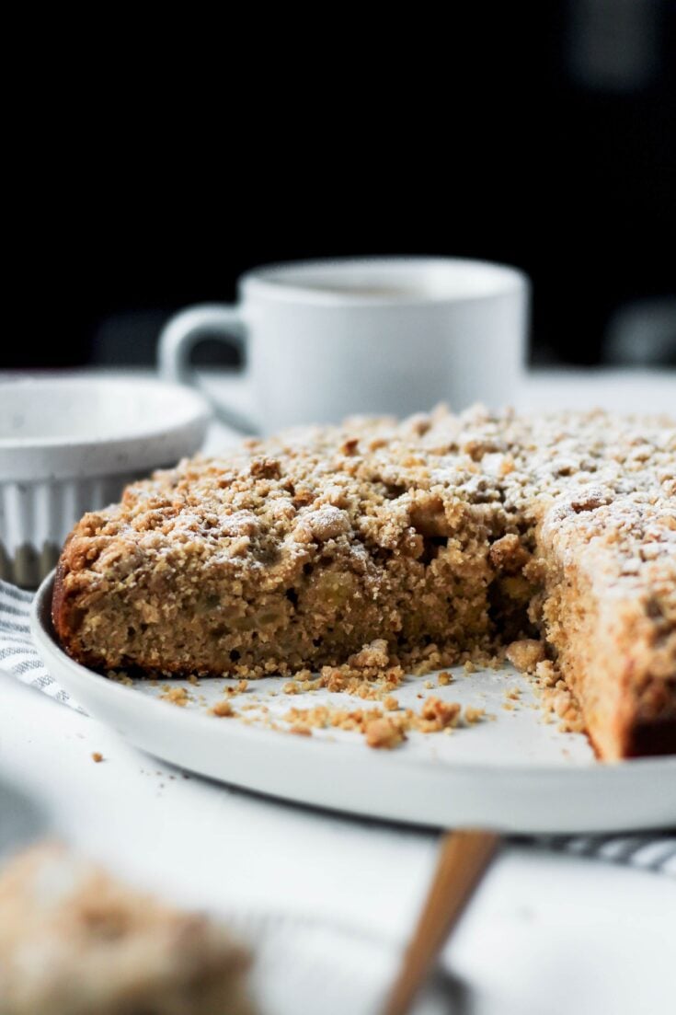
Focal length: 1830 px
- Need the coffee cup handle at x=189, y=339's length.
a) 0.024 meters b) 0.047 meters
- b)
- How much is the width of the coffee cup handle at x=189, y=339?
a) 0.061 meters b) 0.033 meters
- b)
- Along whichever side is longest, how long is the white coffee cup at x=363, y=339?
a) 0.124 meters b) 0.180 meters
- a)
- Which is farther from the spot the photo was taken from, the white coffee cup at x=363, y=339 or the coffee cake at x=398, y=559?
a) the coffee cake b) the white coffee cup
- b)
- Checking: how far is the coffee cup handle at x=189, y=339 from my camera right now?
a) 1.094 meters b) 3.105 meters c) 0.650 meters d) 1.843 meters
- c)
